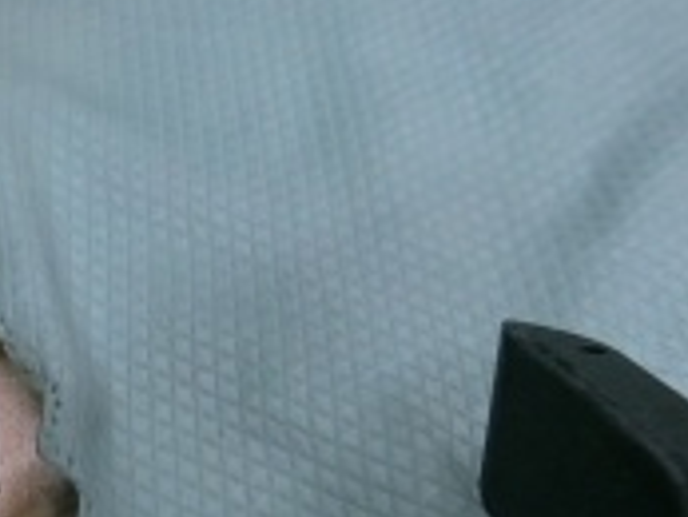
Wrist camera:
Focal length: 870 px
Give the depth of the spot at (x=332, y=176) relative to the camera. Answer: about 14.0 centimeters
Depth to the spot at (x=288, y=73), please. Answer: about 15.1 centimeters
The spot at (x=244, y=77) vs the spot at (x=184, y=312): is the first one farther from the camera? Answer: yes
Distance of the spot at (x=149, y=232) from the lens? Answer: about 12.9 centimeters
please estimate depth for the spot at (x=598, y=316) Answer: about 13.0 centimeters
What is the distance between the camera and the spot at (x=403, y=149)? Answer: about 14.5 centimeters
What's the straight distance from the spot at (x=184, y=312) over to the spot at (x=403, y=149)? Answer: about 4.6 centimeters
